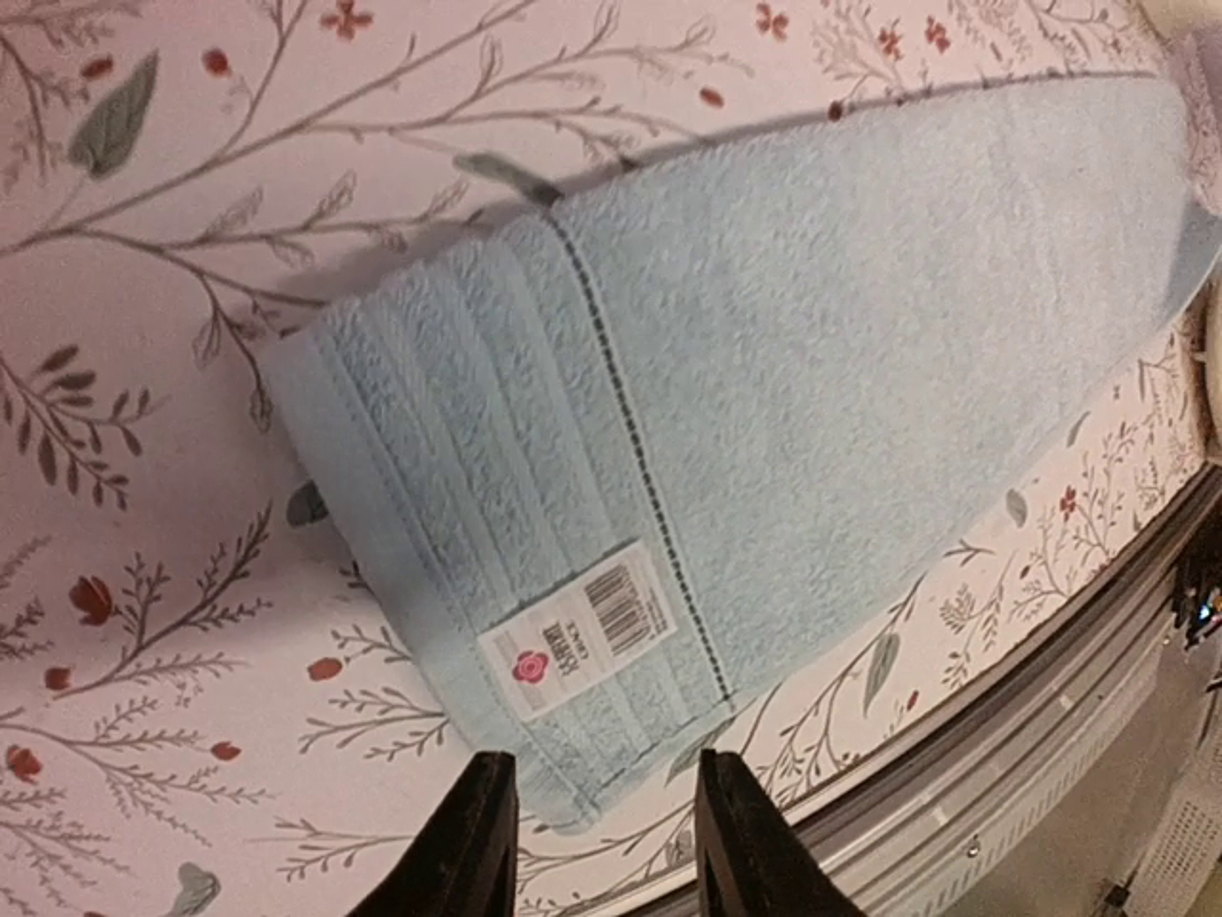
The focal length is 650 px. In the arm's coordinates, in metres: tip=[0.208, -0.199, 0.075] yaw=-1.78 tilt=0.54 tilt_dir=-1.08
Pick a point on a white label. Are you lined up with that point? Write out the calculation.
White label: pixel (579, 635)
Going straight down, the gripper lands at: (490, 629)
Offset right in the image ≈ 0.025 m
Offset up in the image ≈ -0.005 m
Image right, in the arm's axes = (cos(yaw), sin(yaw)) = (cos(-1.78), sin(-1.78)) = (-0.208, -0.978)
Image up, in the arm's axes = (-sin(yaw), cos(yaw)) = (0.978, -0.208)
Move = offset right × image right + offset up × image up = 0.025 × (-0.208, -0.978) + (-0.005) × (0.978, -0.208) = (-0.010, -0.023) m
Goal = tip + move = (0.208, -0.199) + (-0.010, -0.023) = (0.198, -0.222) m
Distance to move = √((-0.010)² + (-0.023)²) = 0.025 m
Lined up (within 0.02 m)? 0.025 ≥ 0.02, so no
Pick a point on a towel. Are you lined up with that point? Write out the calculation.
Towel: pixel (634, 447)
Going straight down, the gripper lands at: (490, 629)
Offset right in the image ≈ 0.040 m
Offset up in the image ≈ 0.044 m
Image right, in the arm's axes = (cos(yaw), sin(yaw)) = (cos(-1.78), sin(-1.78)) = (-0.208, -0.978)
Image up, in the arm's axes = (-sin(yaw), cos(yaw)) = (0.978, -0.208)
Move = offset right × image right + offset up × image up = 0.040 × (-0.208, -0.978) + 0.044 × (0.978, -0.208) = (0.035, -0.048) m
Goal = tip + move = (0.208, -0.199) + (0.035, -0.048) = (0.243, -0.247) m
Distance to move = √(0.035² + (-0.048)²) = 0.059 m
Lined up (within 0.02 m)? 0.059 ≥ 0.02, so no
